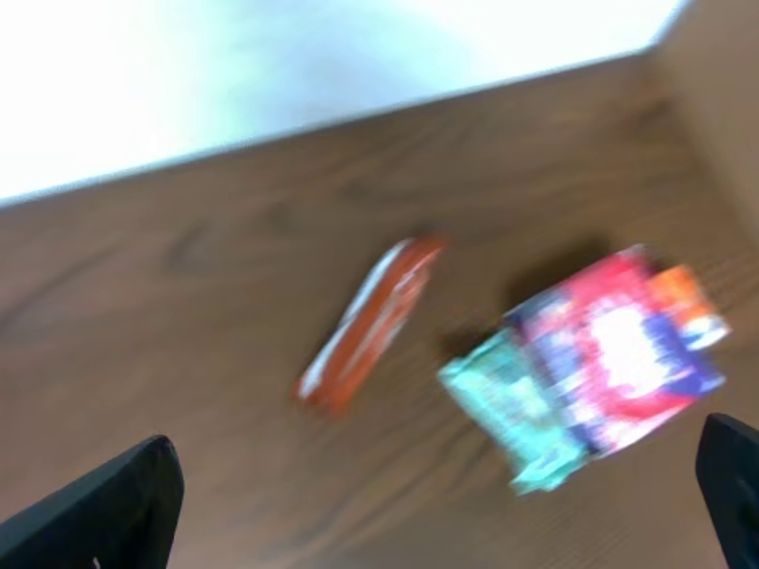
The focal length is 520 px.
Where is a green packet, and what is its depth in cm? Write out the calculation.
Pixel: (495, 388)
Opposite edges: (473, 353), (558, 484)
Size in the image = sqrt((558 - 473)**2 + (484 - 353)**2) = 156 px
Actual size ~ 11.8 cm
Depth = focal length * actual size / size in the image = 520 * 11.8 / 156 = 39.3 cm
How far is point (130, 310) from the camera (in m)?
0.414
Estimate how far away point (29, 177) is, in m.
0.400
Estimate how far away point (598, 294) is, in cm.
41.6
